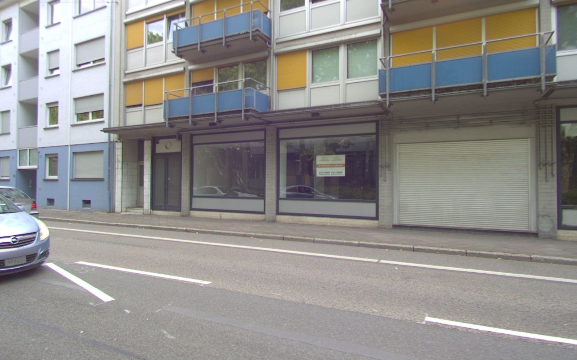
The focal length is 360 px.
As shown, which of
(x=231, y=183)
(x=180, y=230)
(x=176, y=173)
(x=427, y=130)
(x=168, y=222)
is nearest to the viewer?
(x=427, y=130)

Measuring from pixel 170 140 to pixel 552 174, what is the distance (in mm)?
13095

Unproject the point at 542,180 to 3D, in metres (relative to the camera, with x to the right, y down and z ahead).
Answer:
(6.48, 0.01, 9.82)

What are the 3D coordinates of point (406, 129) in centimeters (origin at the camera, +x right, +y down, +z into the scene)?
(354, -151, 1120)

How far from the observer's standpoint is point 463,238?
974 cm

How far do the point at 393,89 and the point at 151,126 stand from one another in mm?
9389

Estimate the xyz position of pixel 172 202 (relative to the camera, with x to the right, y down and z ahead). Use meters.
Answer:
(-4.93, 0.94, 15.04)

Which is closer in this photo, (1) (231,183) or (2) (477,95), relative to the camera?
(2) (477,95)

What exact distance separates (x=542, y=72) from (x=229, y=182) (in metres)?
12.5

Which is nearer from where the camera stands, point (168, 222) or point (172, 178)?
point (168, 222)

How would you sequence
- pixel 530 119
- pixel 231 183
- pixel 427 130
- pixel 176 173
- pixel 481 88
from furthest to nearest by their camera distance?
pixel 231 183, pixel 176 173, pixel 427 130, pixel 530 119, pixel 481 88

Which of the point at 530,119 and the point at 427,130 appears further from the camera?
the point at 427,130

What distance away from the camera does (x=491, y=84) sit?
908cm

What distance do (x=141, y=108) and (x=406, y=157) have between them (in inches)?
503

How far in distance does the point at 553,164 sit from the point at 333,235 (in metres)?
5.83

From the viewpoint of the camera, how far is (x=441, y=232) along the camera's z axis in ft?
35.4

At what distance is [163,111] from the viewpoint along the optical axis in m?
13.4

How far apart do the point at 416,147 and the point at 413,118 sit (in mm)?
858

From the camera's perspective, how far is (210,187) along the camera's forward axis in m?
15.9

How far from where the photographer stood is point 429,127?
35.8 ft

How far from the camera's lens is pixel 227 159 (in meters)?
17.1

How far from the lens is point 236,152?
702 inches

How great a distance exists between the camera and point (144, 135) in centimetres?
1569
